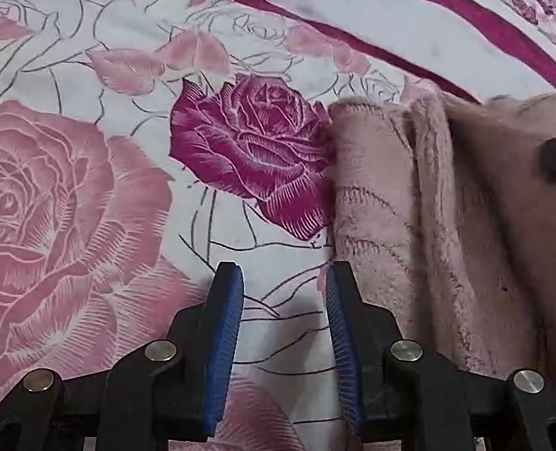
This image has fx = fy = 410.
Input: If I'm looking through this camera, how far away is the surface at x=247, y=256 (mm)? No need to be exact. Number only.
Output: 142
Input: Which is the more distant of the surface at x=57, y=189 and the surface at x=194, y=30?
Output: surface at x=194, y=30
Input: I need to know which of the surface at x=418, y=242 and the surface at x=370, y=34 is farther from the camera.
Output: surface at x=370, y=34
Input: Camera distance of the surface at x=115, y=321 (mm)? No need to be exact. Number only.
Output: 114
